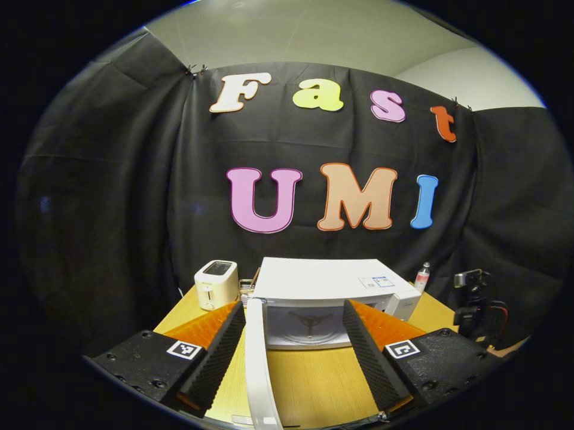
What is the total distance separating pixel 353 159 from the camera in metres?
0.718

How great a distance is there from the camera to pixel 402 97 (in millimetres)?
678

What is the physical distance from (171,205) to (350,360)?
2.957 feet

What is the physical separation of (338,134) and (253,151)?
354 mm

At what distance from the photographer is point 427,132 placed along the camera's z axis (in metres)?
0.699

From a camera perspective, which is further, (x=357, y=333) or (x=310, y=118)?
(x=310, y=118)

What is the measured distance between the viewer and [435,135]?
697 mm

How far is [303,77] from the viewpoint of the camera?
0.674 m

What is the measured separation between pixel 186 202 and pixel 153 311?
59.4cm

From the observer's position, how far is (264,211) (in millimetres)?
740

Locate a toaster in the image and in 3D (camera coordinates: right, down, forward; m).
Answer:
(216, 285), at (-0.223, 0.247, 0.533)

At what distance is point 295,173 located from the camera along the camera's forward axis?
28.32 inches

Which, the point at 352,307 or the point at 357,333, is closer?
the point at 357,333

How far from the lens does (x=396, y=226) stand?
0.735 metres

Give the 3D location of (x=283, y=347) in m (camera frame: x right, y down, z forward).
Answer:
(-0.015, 0.393, 0.385)

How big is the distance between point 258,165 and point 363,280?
1.919ft

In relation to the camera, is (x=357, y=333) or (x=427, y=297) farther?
(x=427, y=297)

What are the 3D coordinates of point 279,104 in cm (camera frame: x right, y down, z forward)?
(-3.7, -53.5, 69.0)
